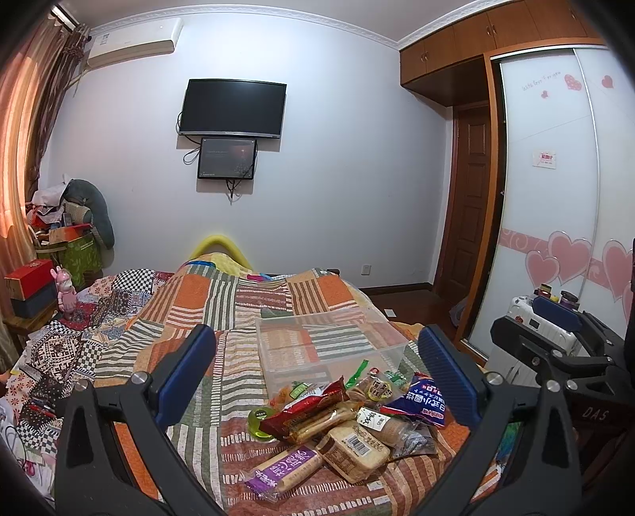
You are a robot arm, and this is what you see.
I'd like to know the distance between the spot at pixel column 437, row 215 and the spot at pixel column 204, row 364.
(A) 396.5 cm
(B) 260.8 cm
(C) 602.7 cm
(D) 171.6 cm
B
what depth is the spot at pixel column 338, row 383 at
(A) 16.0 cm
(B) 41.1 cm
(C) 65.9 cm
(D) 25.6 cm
D
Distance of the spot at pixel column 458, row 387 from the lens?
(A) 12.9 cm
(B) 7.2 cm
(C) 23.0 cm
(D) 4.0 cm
B
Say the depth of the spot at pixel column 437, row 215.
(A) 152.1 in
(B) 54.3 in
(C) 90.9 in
C
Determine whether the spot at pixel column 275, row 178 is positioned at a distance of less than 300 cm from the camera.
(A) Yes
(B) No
A
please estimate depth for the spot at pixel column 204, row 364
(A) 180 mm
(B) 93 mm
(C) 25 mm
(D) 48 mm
B
